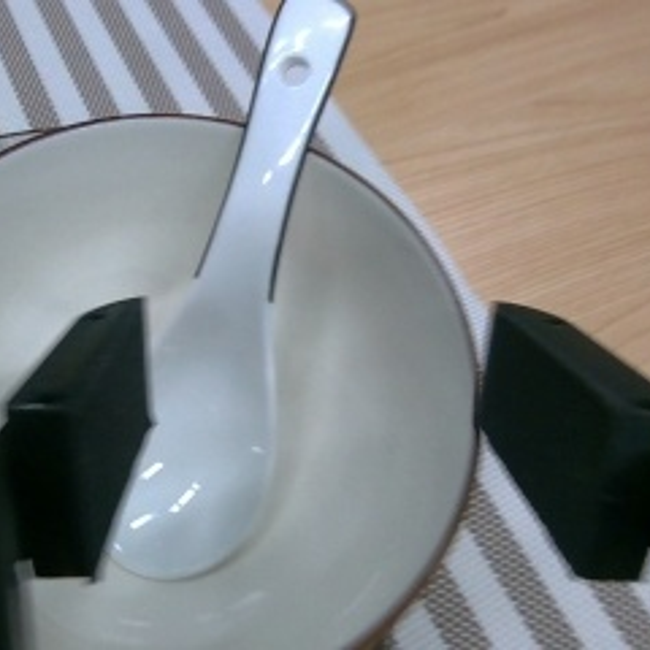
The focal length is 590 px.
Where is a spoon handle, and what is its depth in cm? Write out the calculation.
Position in the image: (312, 28)
Endpoints: (244, 135), (301, 152)
Span in pixels = sqrt((301 - 244)^2 + (152 - 135)^2) = 59 px
Actual span ≈ 1.3 cm
Depth = focal length * actual span / span in pixels = 590 * 1.3 / 59 = 13.0 cm
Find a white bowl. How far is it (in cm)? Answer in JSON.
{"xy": [69, 228], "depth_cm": 13.8}
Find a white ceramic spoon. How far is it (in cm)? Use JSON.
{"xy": [196, 491], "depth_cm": 14.1}
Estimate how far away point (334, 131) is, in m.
0.235
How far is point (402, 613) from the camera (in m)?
0.092
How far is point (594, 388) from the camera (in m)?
0.072
